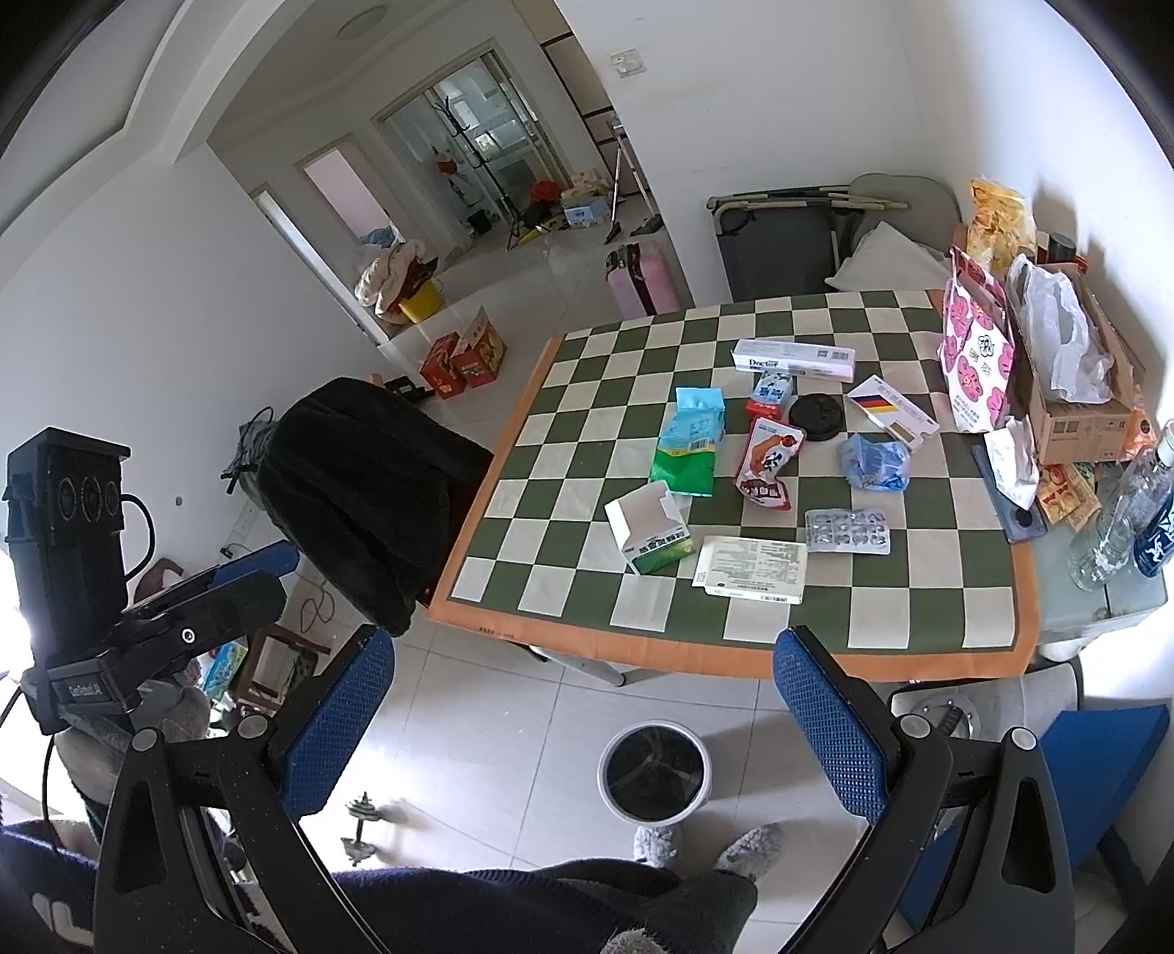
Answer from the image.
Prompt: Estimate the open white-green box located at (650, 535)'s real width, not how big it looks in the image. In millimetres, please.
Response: 84 mm

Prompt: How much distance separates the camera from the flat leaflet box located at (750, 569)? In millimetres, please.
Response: About 514 mm from the camera.

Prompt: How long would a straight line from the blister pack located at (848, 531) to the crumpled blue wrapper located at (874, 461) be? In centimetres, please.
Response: Looks like 10.7 cm.

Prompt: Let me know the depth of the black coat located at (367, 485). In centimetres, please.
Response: The camera is 113.3 cm from the black coat located at (367, 485).

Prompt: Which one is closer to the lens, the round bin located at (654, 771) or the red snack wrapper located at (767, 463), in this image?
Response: The red snack wrapper is closest.

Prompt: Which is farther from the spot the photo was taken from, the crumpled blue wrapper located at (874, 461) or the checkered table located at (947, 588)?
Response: It would be the crumpled blue wrapper.

